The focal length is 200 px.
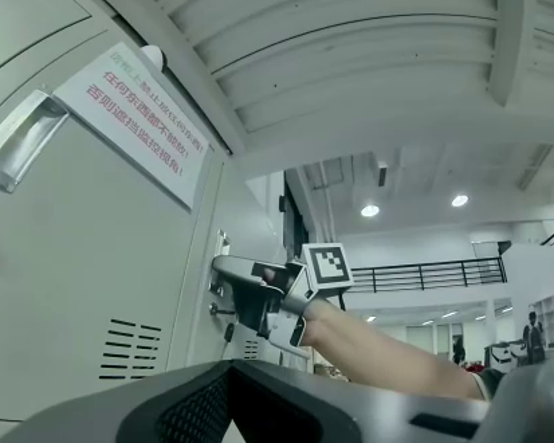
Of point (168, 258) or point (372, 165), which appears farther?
point (372, 165)

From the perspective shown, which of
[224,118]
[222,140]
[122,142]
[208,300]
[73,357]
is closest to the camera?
[73,357]

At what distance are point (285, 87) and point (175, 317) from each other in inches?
57.50

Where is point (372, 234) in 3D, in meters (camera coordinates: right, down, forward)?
(3.088, 0.331, 6.588)

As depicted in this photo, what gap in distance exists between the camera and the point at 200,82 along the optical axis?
3.404 ft

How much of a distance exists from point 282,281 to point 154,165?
0.723 feet

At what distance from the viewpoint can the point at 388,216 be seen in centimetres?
616.2

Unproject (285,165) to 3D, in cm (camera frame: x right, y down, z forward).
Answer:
(6.3, -39.6, 148.2)

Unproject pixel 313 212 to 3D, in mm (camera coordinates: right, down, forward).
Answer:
(995, -248, 5765)

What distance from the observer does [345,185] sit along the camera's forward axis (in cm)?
547.1

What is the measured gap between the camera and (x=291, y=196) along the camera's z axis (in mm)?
5222

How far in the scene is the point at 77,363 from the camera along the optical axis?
85 mm

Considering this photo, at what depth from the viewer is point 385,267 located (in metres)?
5.90

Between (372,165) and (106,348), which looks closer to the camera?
(106,348)

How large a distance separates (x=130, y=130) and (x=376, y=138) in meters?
1.37

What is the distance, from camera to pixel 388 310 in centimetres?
559.1

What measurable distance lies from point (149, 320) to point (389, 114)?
1485 mm

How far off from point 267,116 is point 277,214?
117.1 cm

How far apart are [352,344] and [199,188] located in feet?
1.01

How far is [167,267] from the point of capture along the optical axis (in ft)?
0.69

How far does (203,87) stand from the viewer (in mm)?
1055

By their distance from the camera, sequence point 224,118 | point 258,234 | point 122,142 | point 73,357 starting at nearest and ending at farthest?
point 73,357
point 122,142
point 258,234
point 224,118

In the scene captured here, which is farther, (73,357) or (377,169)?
(377,169)
